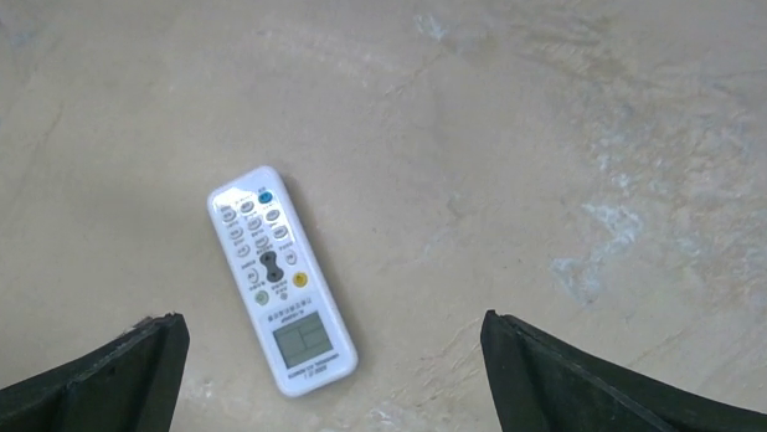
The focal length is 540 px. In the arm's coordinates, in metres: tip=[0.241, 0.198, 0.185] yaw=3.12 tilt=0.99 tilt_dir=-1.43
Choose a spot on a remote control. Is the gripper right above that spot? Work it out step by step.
Remote control: at (299, 329)
Spot straight below the gripper: (405, 307)
Error right in the picture ≈ -0.057 m
Error up in the picture ≈ -0.012 m
Picture right, in the arm's axes = (cos(yaw), sin(yaw)) = (cos(3.12), sin(3.12)) = (-1.000, 0.022)
Picture up, in the arm's axes = (-sin(yaw), cos(yaw)) = (-0.022, -1.000)
Move = error right × picture right + error up × picture up = -0.057 × (-1.000, 0.022) + (-0.012) × (-0.022, -1.000) = (0.057, 0.011) m
Goal = tip + move = (0.241, 0.198) + (0.057, 0.011) = (0.298, 0.209) m
Distance to move = √(0.057² + 0.011²) = 0.058 m
Lined up (within 0.02 m)? 0.058 ≥ 0.02, so no
